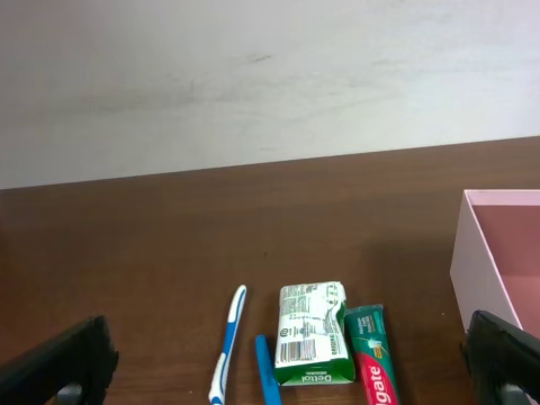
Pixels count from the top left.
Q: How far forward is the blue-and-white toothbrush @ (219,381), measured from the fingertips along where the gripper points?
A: 4.3 inches
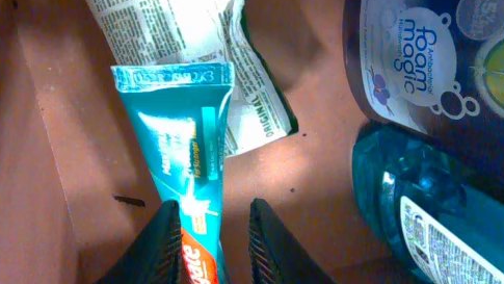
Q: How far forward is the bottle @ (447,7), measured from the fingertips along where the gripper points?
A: 1.0 inches
